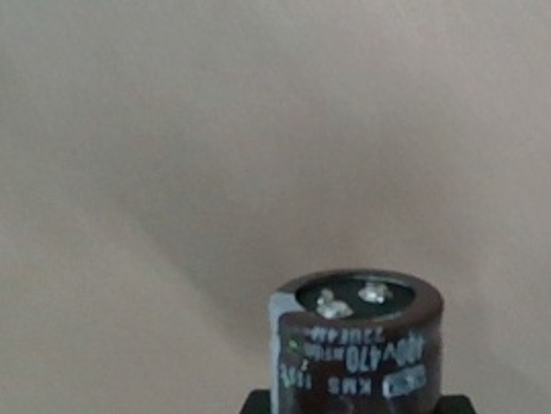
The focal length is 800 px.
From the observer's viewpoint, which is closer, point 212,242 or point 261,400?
point 261,400

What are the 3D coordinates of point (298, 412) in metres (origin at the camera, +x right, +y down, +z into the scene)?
(0.004, 0.033, 0.131)

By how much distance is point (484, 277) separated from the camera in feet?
0.640

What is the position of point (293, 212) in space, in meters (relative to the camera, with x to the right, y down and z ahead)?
(0.005, 0.001, 0.203)

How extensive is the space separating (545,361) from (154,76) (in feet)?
0.400

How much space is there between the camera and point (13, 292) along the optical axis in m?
0.229

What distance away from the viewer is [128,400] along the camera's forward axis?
22.9 centimetres

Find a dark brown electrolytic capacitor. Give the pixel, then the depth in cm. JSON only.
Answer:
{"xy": [353, 371], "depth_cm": 12.5}

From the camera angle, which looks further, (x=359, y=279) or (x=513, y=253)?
(x=513, y=253)

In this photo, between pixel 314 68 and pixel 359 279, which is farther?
pixel 314 68

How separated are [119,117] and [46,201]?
0.031 metres

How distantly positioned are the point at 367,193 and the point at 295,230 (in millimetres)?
21

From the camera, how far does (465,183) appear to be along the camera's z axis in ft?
0.623

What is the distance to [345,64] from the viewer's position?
0.190 meters

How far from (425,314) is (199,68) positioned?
0.097m

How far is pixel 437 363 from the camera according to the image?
0.436 feet

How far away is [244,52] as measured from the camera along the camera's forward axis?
19.5cm

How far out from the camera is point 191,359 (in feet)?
0.726
